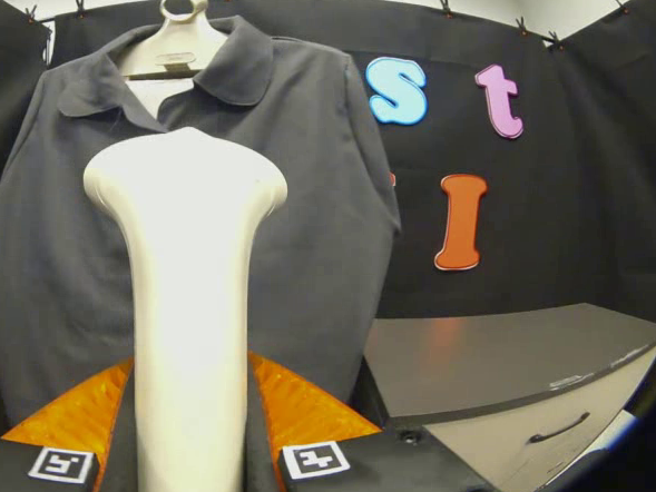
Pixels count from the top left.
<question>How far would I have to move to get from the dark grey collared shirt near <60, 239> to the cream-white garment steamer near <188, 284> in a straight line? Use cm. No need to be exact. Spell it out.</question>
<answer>Thirty centimetres.</answer>
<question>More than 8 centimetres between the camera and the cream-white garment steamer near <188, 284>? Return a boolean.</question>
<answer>True</answer>
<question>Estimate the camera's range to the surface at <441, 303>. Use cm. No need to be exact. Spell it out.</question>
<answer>One hundred sixteen centimetres.</answer>
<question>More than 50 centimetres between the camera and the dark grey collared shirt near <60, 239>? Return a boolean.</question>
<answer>False</answer>
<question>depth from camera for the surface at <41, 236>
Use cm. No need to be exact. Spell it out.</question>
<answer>Thirty centimetres.</answer>
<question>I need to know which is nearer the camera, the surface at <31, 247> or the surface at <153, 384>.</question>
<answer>The surface at <153, 384>.</answer>
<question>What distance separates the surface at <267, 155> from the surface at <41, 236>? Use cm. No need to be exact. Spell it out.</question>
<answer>Twenty-seven centimetres.</answer>
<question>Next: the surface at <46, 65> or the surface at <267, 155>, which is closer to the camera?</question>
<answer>The surface at <267, 155>.</answer>
